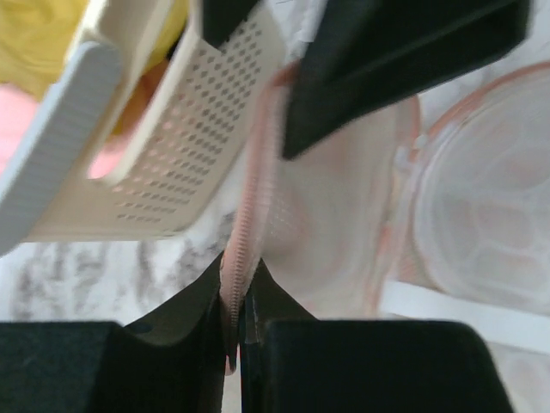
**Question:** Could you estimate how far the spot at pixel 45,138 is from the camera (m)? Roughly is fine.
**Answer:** 0.16 meters

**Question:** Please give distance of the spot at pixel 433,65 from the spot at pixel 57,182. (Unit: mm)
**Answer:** 173 millimeters

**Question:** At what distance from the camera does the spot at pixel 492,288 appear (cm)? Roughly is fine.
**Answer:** 25 centimeters

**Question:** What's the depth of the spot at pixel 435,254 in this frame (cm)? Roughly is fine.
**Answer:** 26 centimeters

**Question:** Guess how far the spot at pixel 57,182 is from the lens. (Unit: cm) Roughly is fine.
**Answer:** 18 centimeters

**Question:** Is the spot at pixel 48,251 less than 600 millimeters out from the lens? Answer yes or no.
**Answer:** yes

